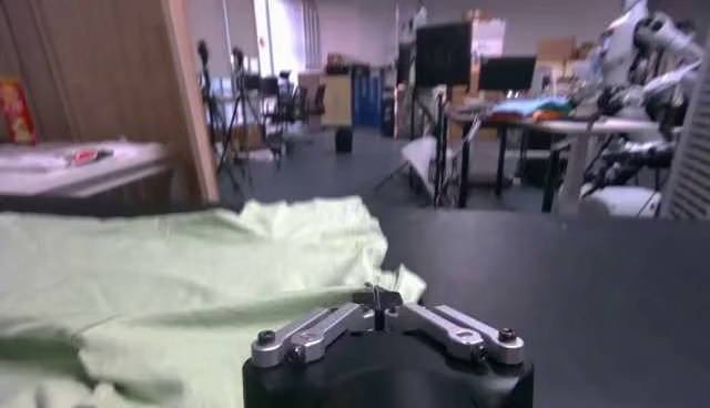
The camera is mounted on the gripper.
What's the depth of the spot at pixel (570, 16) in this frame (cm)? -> 610.6 centimetres
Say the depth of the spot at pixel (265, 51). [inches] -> 257.1 inches
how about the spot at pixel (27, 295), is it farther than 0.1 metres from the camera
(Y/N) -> Y
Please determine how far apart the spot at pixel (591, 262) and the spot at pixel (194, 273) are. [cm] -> 38.0 centimetres
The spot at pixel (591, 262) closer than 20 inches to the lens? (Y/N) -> Y
